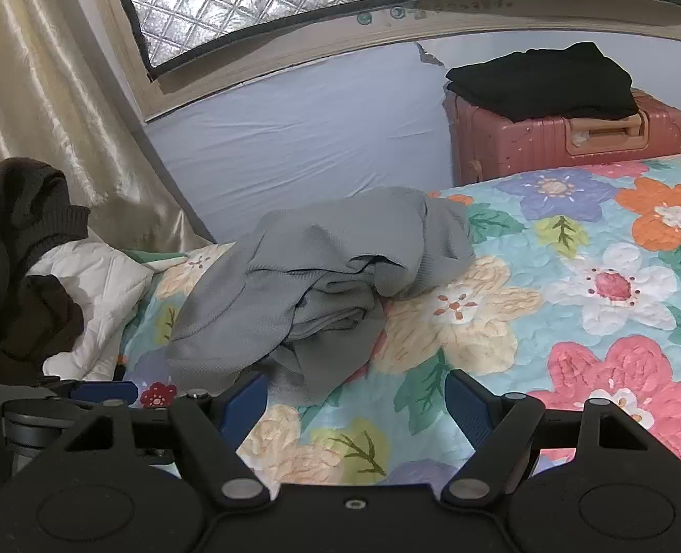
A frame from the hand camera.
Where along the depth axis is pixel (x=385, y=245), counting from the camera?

370 millimeters.

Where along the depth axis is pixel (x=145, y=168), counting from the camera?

795 millimeters.

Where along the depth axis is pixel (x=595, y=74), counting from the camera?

518 millimeters.

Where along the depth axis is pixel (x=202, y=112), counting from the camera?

828 millimeters.

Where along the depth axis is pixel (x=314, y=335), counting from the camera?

401 millimeters.

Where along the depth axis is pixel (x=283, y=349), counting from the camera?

388 millimeters.

